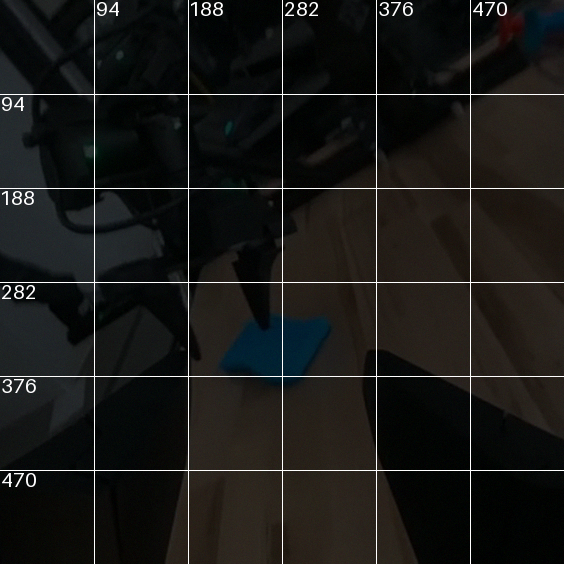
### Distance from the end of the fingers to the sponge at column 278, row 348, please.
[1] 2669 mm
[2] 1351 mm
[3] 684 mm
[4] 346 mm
[4]

